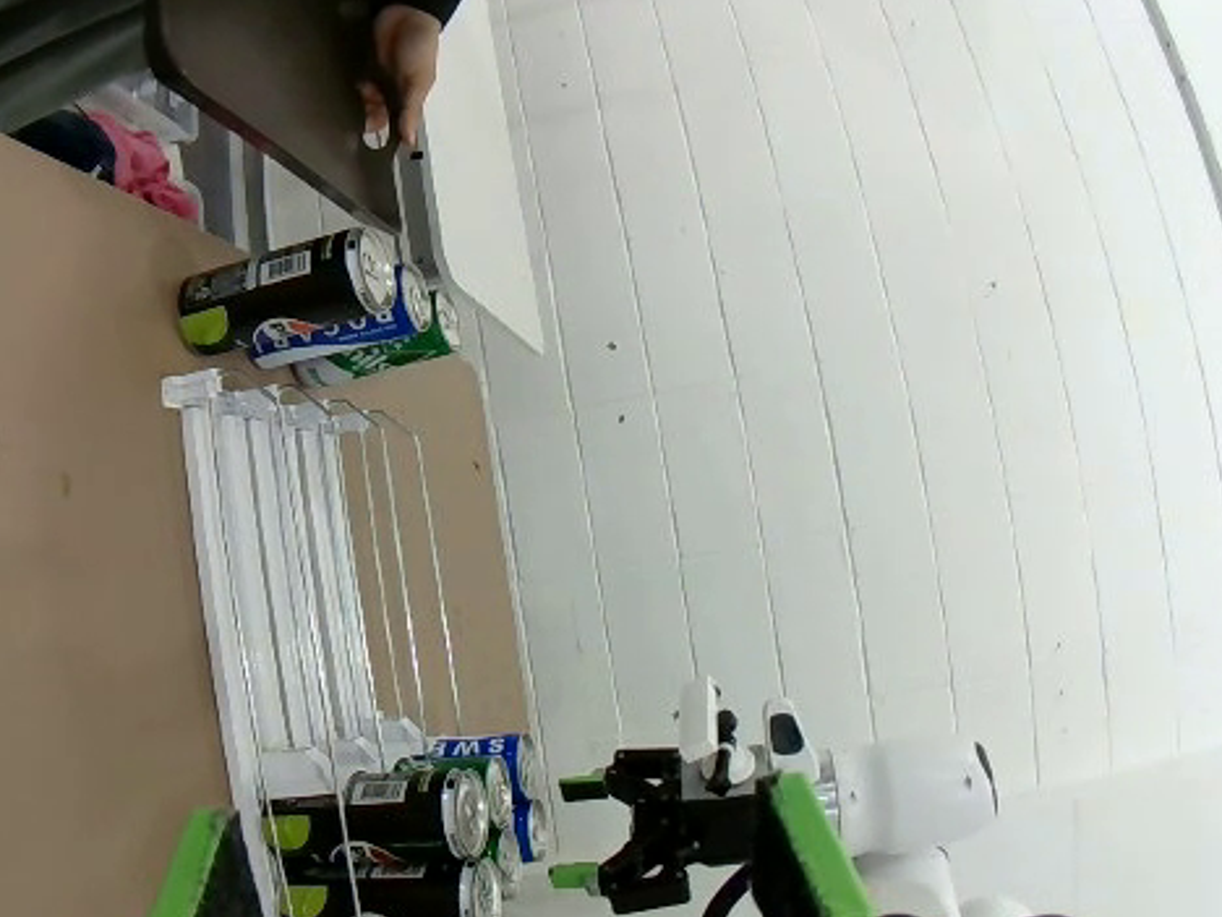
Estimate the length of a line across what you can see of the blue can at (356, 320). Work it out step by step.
Physical span ≈ 13.0 cm
Edges: (258, 363), (423, 292)
Apparent span = √((423 − 258)² + (363 − 292)²) = 180 px
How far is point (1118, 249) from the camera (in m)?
1.883
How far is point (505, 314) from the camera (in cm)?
147.2
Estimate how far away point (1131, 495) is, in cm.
185.9
